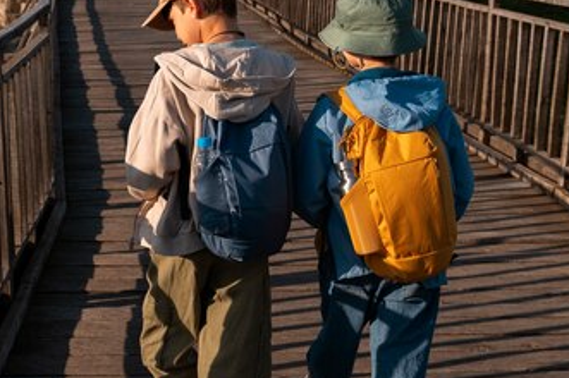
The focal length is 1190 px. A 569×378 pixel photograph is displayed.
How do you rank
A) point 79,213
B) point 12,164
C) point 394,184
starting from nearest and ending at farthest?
point 394,184 → point 12,164 → point 79,213

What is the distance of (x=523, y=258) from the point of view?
658cm

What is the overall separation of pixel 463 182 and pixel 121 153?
614 cm

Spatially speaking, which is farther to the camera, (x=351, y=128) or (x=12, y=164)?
(x=12, y=164)

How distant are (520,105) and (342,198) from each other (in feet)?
17.8

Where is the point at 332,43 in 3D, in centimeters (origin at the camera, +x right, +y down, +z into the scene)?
(14, -42, 345)

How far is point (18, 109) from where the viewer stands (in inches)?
234

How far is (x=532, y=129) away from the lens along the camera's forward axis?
827cm

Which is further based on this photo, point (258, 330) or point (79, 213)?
point (79, 213)

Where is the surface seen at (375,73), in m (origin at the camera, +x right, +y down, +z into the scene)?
(0.26, -0.33, 3.41)

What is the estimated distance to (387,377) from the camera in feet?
11.4

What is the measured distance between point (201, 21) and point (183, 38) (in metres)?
0.08

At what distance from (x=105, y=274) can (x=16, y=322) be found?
1.05m

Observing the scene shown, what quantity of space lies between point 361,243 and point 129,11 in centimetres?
1737

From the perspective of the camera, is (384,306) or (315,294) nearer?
(384,306)

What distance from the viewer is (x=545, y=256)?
659cm

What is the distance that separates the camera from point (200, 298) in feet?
12.0

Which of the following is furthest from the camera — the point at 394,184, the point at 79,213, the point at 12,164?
the point at 79,213

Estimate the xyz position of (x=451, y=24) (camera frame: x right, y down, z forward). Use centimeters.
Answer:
(140, -138, 1000)

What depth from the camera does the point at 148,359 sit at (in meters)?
3.80

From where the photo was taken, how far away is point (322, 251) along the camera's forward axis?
3.72 meters

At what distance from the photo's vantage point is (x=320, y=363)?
393cm

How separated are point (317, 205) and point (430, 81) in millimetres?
488
